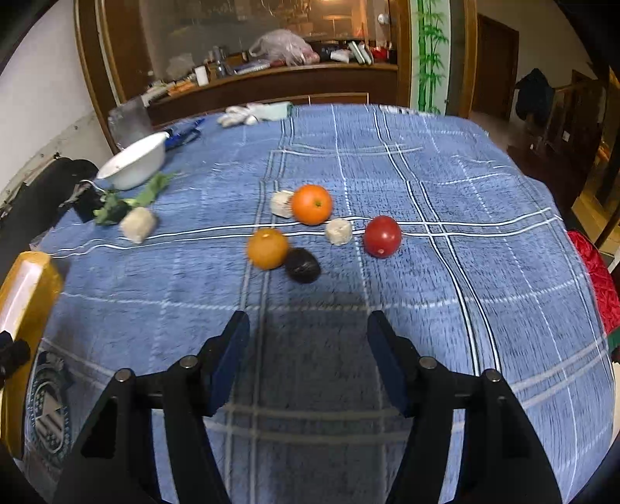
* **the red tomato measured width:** 0.03 m
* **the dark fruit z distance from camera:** 0.16 m
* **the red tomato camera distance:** 0.17 m
